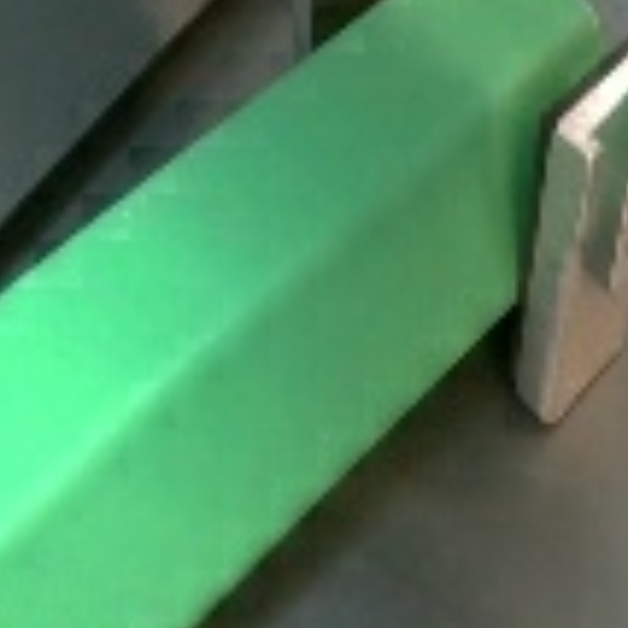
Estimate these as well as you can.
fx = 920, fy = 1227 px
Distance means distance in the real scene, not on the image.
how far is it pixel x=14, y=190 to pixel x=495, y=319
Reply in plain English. The distance is about 8.0cm.
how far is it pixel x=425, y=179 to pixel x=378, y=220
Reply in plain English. The distance is about 0.9cm.
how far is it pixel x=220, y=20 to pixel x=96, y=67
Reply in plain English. The distance is about 3.1cm.
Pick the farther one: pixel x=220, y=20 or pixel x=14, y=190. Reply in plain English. Pixel x=220, y=20 lies farther out.
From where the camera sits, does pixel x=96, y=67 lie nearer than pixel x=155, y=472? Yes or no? No
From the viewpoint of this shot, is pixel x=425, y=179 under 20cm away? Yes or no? Yes
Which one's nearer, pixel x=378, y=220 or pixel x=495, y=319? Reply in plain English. The nearer one is pixel x=378, y=220.
